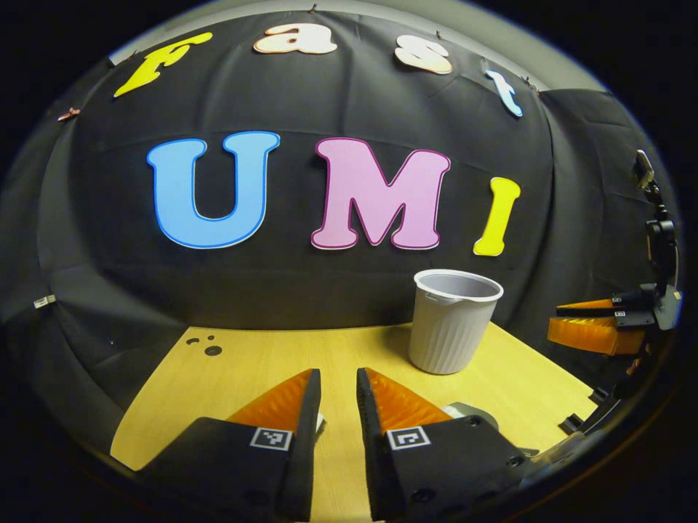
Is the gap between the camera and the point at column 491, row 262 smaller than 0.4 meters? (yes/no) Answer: no
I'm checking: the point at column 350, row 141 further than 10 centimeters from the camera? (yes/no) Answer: yes
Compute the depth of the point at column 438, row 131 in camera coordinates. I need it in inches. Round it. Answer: 14 inches
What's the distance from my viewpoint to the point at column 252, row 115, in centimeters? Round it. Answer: 28 centimeters
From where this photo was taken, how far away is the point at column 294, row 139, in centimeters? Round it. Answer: 31 centimeters
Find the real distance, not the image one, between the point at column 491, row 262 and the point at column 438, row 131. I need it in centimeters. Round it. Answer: 36 centimeters
